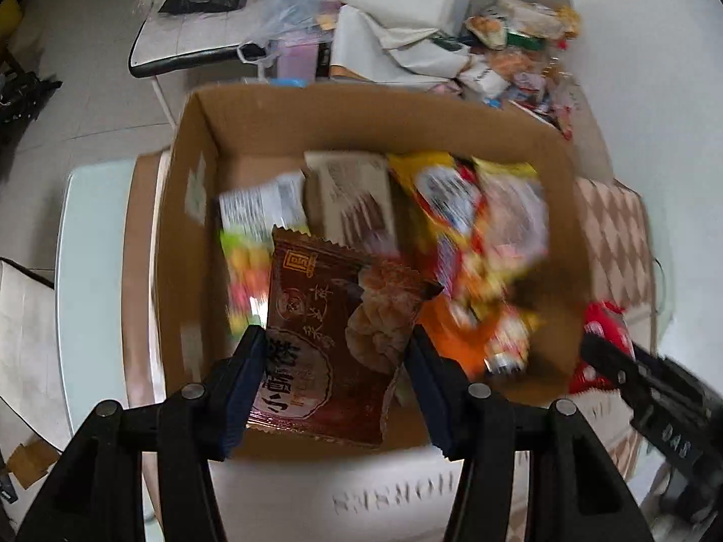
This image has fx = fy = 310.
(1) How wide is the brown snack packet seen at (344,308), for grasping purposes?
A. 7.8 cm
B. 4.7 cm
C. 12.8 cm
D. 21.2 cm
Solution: B
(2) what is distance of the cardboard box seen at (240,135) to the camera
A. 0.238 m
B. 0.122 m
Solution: A
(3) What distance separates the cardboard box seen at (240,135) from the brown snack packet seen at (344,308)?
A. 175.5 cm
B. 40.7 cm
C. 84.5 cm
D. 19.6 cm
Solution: D
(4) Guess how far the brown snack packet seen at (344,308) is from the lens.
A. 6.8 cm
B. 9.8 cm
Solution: B
